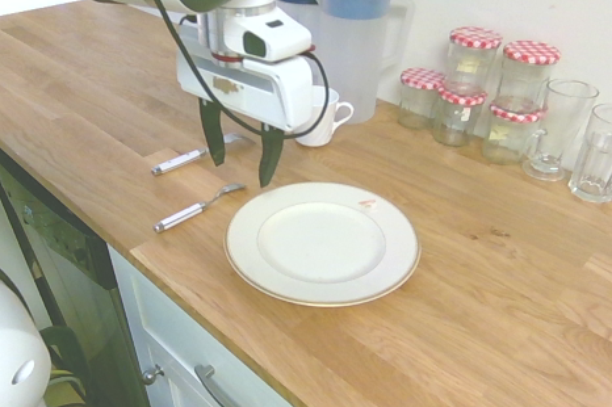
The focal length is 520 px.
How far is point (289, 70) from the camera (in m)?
0.543
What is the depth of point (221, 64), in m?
0.607
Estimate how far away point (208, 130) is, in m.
0.687
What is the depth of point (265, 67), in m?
0.547
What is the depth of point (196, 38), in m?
0.612
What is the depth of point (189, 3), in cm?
45.5
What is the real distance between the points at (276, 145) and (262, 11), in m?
0.154
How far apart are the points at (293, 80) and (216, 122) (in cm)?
16.3
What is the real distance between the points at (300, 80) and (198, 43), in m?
0.144
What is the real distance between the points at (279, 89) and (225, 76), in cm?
8.6
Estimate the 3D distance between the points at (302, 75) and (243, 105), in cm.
8.8
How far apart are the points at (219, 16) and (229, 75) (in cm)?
7.7
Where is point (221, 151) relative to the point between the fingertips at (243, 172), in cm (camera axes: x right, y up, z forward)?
-3.1, 3.0, 1.0
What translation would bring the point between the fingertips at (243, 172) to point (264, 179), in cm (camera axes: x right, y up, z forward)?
3.0, -1.3, -4.0
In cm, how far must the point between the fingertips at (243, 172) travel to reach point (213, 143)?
5.6
